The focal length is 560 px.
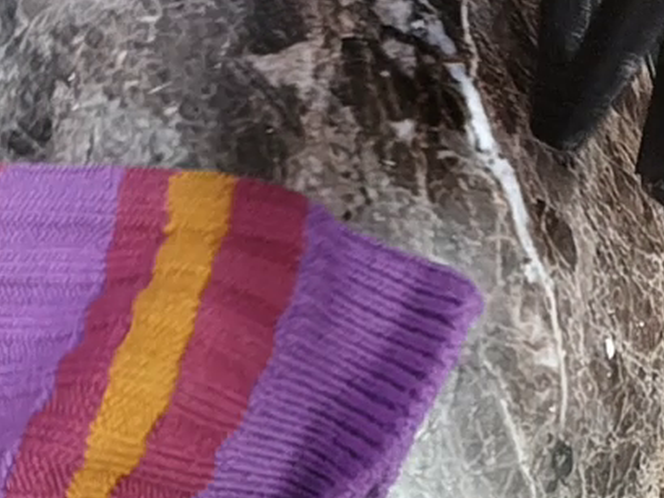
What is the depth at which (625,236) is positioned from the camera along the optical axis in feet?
0.47

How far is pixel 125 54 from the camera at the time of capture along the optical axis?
10.8cm

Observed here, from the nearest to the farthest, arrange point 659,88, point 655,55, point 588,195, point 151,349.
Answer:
point 151,349 → point 659,88 → point 588,195 → point 655,55

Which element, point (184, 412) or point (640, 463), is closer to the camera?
point (184, 412)

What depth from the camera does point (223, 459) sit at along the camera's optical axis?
0.306ft

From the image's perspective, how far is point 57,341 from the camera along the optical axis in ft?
0.29

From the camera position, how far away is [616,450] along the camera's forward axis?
0.424 feet

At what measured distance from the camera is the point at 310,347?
4.02 inches

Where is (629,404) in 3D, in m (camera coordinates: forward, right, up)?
(0.133, 0.081, -0.042)

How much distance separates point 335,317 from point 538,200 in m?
0.07

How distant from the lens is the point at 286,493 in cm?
9.5

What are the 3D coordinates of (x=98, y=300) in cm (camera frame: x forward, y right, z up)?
(9.1, -4.1, -0.9)

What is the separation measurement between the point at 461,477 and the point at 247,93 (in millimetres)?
96

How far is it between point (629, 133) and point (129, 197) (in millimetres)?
142

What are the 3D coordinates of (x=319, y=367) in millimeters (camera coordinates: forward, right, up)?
(102, -2, -22)

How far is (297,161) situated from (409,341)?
0.04m

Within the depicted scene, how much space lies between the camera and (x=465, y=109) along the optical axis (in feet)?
0.43

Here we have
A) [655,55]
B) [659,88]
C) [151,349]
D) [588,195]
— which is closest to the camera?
[151,349]

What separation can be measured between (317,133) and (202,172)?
0.093 feet

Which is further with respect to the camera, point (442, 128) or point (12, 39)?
point (442, 128)

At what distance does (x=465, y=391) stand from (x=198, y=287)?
0.06 metres

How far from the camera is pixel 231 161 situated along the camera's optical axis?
0.11 meters
